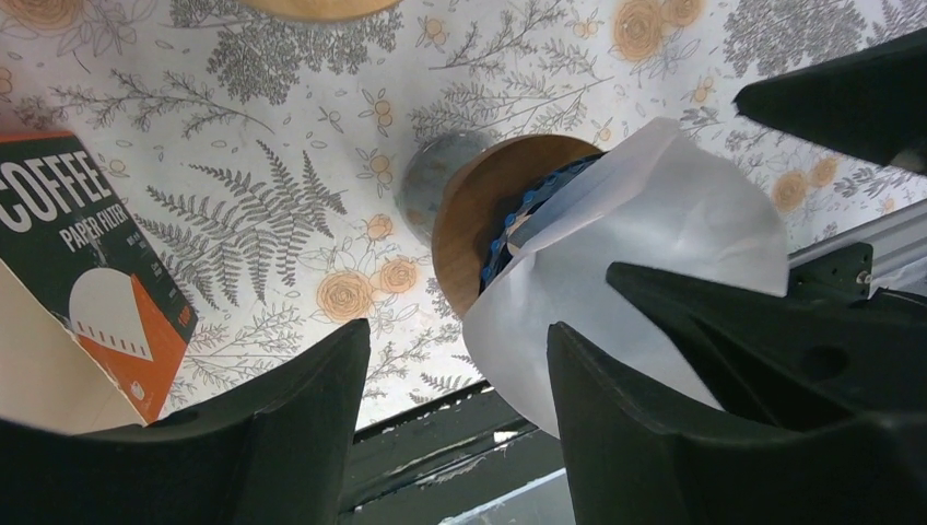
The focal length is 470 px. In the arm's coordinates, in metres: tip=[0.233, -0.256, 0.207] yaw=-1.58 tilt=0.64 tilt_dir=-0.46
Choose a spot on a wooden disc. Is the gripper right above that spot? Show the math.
Wooden disc: at (488, 186)
Spot straight below the gripper: (376, 212)
Gap right in the picture ~ 0.029 m
Gap up in the picture ~ 0.035 m
Picture right, in the arm's axes = (cos(yaw), sin(yaw)) = (cos(-1.58), sin(-1.58)) = (-0.009, -1.000)
Picture up, in the arm's axes = (-sin(yaw), cos(yaw)) = (1.000, -0.009)
Move = gap right * picture right + gap up * picture up = 0.029 * (-0.009, -1.000) + 0.035 * (1.000, -0.009) = (0.035, -0.029) m
New position = tip + move = (0.233, -0.256) + (0.035, -0.029) = (0.268, -0.285) m
Length of the move = sqrt(0.035**2 + (-0.029)**2) = 0.045 m
Lined up (within 0.02 m)? 0.045 >= 0.02, so no
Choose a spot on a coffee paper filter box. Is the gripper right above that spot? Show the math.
Coffee paper filter box: at (97, 316)
Spot straight below the gripper: (376, 212)
Gap right in the picture ~ -0.139 m
Gap up in the picture ~ -0.021 m
Picture right, in the arm's axes = (cos(yaw), sin(yaw)) = (cos(-1.58), sin(-1.58)) = (-0.009, -1.000)
Picture up, in the arm's axes = (-sin(yaw), cos(yaw)) = (1.000, -0.009)
Move = gap right * picture right + gap up * picture up = -0.139 * (-0.009, -1.000) + (-0.021) * (1.000, -0.009) = (-0.020, 0.139) m
New position = tip + move = (0.233, -0.256) + (-0.020, 0.139) = (0.213, -0.117) m
Length of the move = sqrt((-0.020)**2 + 0.139**2) = 0.140 m
Lined up (within 0.02 m)? 0.140 >= 0.02, so no
